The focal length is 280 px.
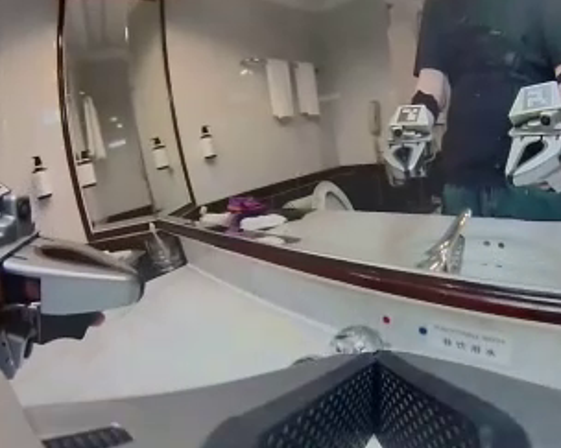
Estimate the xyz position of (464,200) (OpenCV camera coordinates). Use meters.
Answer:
(0.554, -0.072, 0.723)

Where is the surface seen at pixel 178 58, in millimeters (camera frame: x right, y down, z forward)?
(-582, -840, 1378)

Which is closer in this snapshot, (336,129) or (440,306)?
(440,306)

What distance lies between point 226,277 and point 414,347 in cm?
50.2

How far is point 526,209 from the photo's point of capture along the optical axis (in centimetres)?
56.7

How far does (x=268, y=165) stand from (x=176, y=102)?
0.647 m

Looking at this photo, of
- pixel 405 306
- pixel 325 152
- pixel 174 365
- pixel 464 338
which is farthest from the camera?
pixel 325 152

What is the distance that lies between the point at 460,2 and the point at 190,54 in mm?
1344

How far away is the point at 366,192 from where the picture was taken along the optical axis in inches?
79.91

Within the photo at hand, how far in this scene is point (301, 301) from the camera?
0.477m

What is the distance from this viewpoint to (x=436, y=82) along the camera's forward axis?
668mm

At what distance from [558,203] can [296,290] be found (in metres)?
0.734

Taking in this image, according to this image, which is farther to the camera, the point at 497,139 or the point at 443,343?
the point at 497,139

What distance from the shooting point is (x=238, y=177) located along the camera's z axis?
1.686 metres

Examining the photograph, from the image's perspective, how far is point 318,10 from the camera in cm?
178.4

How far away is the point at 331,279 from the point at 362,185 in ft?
5.810

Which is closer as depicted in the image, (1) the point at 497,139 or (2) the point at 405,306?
(2) the point at 405,306

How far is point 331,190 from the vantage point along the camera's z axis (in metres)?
1.774

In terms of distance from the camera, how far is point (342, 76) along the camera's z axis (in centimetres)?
184.5

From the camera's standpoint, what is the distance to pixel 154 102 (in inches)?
54.67

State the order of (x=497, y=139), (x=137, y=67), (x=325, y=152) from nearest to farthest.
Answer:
(x=497, y=139) → (x=137, y=67) → (x=325, y=152)

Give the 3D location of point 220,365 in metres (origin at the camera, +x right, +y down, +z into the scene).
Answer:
(-0.102, 0.219, 0.432)

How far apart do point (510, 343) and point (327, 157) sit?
1960mm
